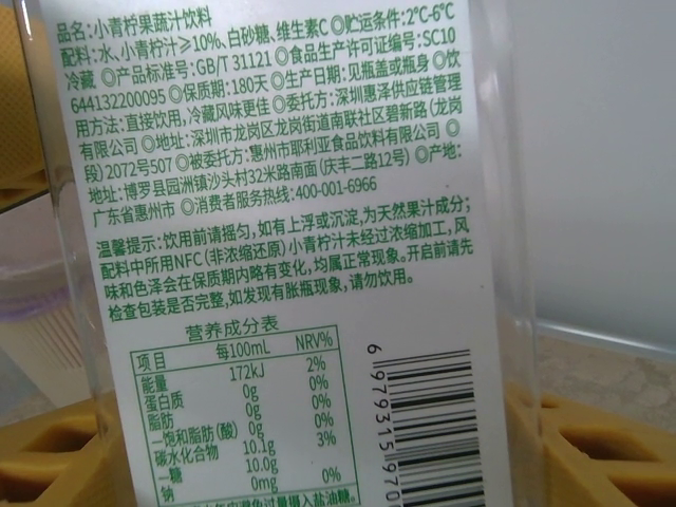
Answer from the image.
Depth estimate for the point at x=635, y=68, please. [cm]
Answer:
46 cm.
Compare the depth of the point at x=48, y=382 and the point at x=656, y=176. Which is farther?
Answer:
The point at x=656, y=176.
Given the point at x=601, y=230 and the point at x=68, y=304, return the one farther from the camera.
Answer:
The point at x=601, y=230.
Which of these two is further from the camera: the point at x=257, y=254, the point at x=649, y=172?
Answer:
The point at x=649, y=172.
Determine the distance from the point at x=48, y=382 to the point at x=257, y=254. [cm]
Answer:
41 cm.
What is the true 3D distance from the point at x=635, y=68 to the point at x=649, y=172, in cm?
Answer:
13 cm.
